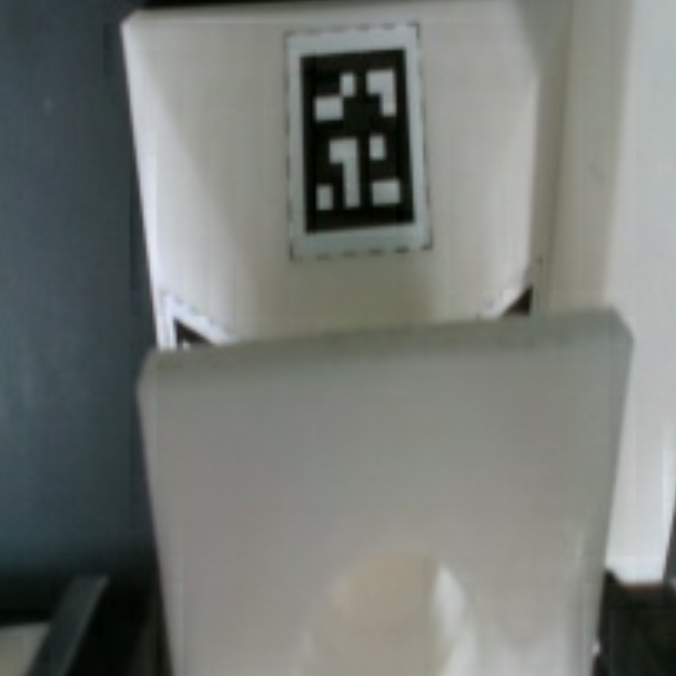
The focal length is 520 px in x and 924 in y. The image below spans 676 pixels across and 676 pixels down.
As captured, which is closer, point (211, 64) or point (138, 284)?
point (211, 64)

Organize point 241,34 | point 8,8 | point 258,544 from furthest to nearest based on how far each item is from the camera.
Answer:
point 8,8, point 241,34, point 258,544

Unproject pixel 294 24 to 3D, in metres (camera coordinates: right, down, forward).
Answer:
(-0.007, -0.028, 0.085)

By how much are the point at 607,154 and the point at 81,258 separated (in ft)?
0.35

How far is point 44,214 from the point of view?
0.383 feet

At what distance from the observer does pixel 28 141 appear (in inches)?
4.43

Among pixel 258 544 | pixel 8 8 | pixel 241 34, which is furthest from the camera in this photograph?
pixel 8 8

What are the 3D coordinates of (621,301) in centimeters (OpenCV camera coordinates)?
(5.1, -0.4, 9.4)

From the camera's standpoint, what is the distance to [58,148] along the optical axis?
0.11m

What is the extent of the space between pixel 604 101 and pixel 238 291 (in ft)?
0.22

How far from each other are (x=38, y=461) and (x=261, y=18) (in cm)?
9.0

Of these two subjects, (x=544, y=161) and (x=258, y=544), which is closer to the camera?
(x=258, y=544)

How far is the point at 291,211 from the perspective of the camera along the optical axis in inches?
3.44

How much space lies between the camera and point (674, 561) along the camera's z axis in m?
0.15

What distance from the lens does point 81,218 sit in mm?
117

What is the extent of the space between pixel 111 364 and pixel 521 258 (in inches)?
3.68

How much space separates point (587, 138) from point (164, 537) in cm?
8.2

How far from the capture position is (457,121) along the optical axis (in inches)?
3.78

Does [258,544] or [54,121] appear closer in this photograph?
[258,544]

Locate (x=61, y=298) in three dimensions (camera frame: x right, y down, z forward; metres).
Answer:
(-0.063, -0.005, 0.121)

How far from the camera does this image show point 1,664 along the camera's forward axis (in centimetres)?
13.9

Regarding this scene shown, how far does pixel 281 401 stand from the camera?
54 mm
